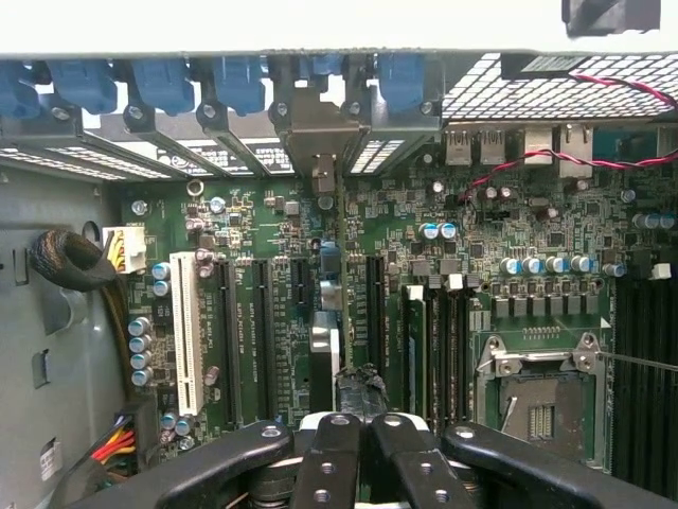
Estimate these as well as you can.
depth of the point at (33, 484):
0.16 m
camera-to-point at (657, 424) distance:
0.24 m
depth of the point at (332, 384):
0.16 m
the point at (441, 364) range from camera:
0.23 m
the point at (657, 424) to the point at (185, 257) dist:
0.28 m
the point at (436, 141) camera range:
0.21 m
